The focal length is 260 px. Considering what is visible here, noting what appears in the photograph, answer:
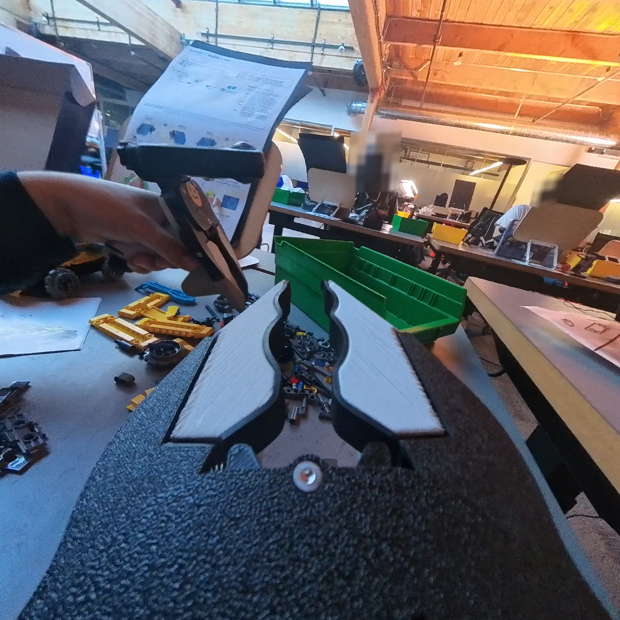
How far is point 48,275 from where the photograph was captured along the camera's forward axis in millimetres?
324

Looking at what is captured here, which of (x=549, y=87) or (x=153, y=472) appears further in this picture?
(x=549, y=87)

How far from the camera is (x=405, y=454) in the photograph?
0.198ft

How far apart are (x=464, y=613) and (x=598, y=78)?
6.85 meters

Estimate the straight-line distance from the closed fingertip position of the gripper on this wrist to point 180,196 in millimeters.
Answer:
179

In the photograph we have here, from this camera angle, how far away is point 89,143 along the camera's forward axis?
192.0 cm

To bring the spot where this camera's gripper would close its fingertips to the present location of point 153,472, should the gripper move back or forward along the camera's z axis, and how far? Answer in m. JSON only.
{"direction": "back", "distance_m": 0.097}

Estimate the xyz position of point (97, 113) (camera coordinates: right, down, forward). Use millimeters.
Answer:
(-2066, -1912, 2531)

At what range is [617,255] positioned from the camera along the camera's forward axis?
3.56 meters

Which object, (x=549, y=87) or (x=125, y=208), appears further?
(x=549, y=87)

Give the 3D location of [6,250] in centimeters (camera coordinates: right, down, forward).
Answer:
(-24.6, -4.9, 21.1)

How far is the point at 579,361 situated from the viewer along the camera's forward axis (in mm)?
301

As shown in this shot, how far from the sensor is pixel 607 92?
4155mm

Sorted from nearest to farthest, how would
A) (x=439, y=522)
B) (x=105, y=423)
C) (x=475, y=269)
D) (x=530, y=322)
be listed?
(x=439, y=522), (x=105, y=423), (x=530, y=322), (x=475, y=269)

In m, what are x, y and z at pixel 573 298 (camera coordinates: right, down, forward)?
(1.540, -0.065, 1.521)

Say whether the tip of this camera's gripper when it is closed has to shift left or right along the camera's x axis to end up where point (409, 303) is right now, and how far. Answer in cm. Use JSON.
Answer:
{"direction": "right", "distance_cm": 19.0}

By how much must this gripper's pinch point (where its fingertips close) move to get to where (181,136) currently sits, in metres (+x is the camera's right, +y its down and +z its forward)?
(-0.246, -0.319, 0.347)

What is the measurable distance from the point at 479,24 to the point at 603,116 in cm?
304.2

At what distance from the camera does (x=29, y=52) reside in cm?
205.7

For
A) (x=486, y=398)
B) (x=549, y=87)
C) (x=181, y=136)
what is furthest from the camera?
(x=549, y=87)

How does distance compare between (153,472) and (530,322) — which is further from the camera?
(530,322)

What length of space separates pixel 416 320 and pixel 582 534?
1131mm

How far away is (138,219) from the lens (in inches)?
10.00

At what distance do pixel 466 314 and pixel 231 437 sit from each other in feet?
8.20

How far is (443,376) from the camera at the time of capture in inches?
3.13

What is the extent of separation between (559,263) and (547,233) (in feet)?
0.98

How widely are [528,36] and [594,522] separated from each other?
5705 mm
